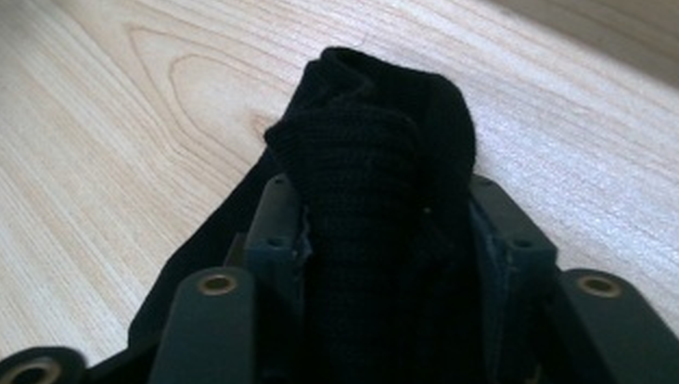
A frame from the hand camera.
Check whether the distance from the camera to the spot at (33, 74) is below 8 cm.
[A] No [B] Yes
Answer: A
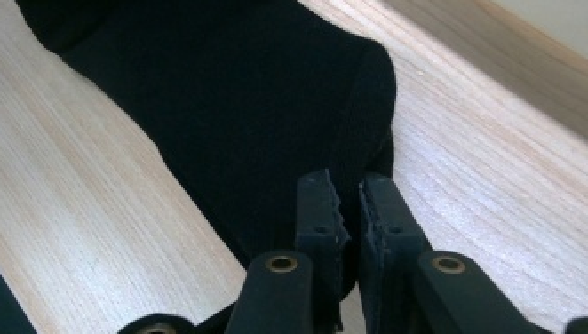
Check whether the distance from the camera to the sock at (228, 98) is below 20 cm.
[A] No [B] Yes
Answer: B
